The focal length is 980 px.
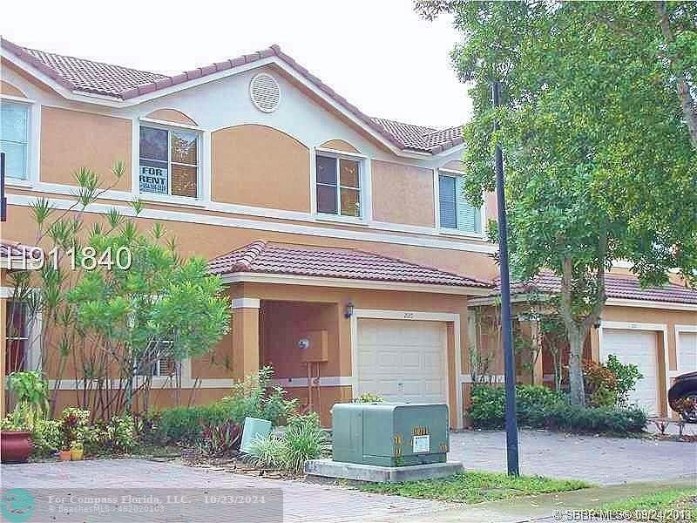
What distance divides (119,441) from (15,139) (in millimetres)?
5804

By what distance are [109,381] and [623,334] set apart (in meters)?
14.4

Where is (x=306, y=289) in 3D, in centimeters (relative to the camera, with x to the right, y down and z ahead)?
(-83, 55, 1920)

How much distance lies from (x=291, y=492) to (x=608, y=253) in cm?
1041

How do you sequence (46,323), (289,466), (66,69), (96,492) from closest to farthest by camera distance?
(96,492) < (289,466) < (46,323) < (66,69)

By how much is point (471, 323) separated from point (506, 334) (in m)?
10.9

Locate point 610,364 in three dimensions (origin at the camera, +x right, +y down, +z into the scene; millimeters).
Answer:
(6531, 2576, 24516)

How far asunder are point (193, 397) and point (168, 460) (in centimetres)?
395

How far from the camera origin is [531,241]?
19438 mm

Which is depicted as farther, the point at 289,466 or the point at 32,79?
the point at 32,79

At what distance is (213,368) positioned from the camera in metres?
19.1

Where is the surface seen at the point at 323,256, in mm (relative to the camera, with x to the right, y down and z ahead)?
(-519, -100, 20547)

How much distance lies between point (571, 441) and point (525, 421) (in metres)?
2.50

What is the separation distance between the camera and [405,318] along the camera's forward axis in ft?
68.5

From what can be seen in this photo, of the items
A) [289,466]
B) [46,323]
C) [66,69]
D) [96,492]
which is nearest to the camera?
[96,492]

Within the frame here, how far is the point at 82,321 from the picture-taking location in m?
15.8

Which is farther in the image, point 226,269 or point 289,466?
point 226,269

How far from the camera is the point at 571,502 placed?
1103 centimetres

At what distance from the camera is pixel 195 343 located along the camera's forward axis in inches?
632

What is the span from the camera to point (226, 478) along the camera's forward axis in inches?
513

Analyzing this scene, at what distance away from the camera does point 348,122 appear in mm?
22266

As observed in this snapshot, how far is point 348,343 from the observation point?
1973 cm

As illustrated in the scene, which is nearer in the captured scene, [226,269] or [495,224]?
[226,269]
